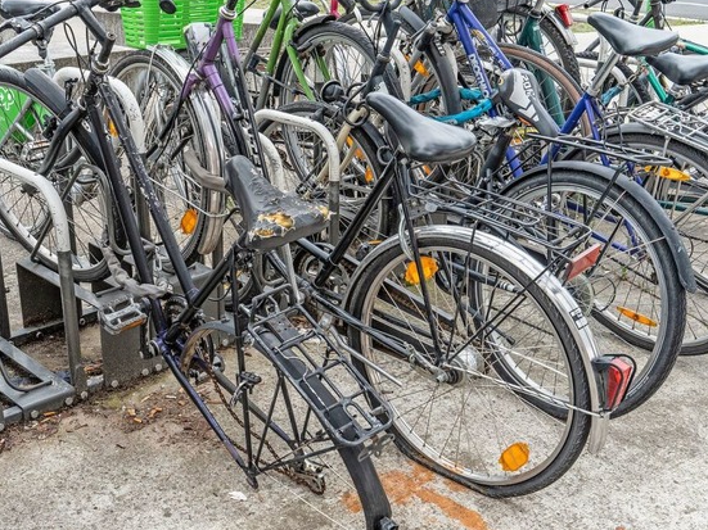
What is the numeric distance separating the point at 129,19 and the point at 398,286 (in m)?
2.23

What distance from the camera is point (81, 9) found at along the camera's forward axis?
2.77 m

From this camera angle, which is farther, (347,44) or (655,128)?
(347,44)

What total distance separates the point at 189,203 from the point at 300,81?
3.32 feet

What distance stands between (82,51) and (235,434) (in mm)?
3268

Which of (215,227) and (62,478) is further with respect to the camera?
(215,227)

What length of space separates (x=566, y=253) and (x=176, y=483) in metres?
1.41

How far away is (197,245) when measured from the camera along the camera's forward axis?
3.51 metres

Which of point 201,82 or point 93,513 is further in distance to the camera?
point 201,82

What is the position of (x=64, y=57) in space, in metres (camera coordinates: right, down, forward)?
(-2.06, -1.48, 6.14)

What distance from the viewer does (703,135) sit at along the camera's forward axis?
11.0 feet

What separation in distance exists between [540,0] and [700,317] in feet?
6.63

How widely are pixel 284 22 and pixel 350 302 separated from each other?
1907 millimetres

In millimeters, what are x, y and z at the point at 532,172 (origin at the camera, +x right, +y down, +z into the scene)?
(655, -339, 3136)

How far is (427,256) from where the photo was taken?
2653 mm

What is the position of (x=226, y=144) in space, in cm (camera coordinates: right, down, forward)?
(-50, -47, 337)

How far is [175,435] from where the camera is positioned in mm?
2977

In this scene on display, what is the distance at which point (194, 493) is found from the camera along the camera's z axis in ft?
8.87

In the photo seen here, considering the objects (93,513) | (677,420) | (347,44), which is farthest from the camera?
(347,44)

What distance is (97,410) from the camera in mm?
3082

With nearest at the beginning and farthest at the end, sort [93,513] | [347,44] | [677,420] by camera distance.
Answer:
[93,513]
[677,420]
[347,44]

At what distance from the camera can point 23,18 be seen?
2.81 m

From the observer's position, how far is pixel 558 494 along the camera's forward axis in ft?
9.14
